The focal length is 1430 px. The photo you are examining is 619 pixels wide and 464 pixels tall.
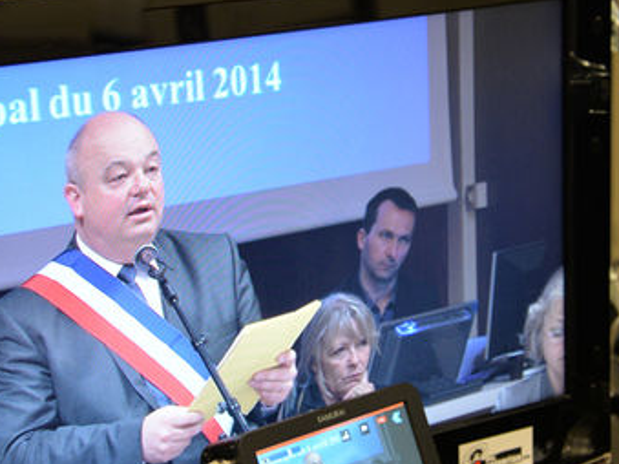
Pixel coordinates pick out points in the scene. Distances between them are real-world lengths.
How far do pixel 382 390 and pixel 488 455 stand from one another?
5.2 inches

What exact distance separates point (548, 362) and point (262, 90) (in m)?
0.32

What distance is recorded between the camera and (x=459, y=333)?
1.03m

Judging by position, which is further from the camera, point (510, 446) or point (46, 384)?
point (510, 446)

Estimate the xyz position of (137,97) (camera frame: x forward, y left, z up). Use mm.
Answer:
(895, 107, 84)

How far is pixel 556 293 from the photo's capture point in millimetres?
1066

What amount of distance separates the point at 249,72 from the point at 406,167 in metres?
0.13

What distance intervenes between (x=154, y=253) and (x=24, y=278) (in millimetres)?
84

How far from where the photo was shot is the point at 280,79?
36.7 inches

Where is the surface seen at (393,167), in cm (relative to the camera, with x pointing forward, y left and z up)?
(98, -6, 4)

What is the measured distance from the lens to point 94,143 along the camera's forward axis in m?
0.89

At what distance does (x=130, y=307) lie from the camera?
0.92 m

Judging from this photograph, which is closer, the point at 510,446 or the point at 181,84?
the point at 181,84

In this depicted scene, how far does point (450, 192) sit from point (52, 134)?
0.29 m

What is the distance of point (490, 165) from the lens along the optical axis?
1011 millimetres

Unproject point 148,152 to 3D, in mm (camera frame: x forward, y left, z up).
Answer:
(904, 101, 50)

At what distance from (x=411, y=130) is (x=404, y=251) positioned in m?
0.09

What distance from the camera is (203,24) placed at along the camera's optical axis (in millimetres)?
899

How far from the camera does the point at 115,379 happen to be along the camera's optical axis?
924mm

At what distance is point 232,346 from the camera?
0.96m
